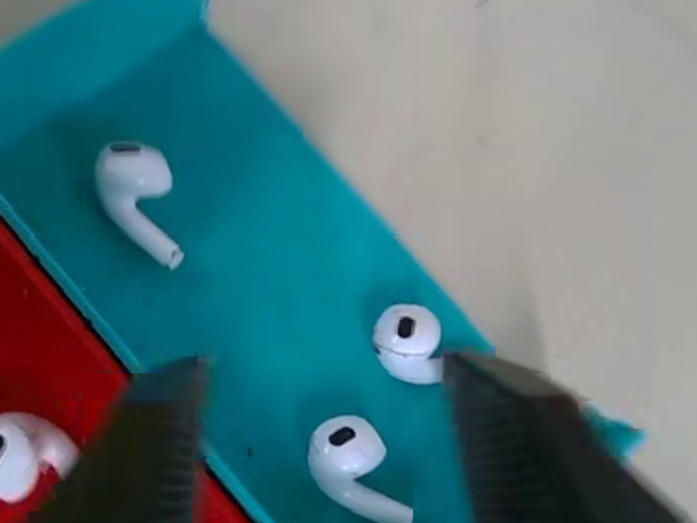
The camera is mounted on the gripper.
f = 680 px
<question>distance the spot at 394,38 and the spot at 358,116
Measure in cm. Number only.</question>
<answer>3.3</answer>
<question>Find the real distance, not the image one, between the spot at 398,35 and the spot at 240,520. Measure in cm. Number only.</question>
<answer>16.8</answer>
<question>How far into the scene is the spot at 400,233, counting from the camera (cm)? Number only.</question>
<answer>22.0</answer>
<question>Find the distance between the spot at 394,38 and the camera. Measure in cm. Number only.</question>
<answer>24.2</answer>
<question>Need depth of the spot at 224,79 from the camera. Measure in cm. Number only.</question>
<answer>21.1</answer>
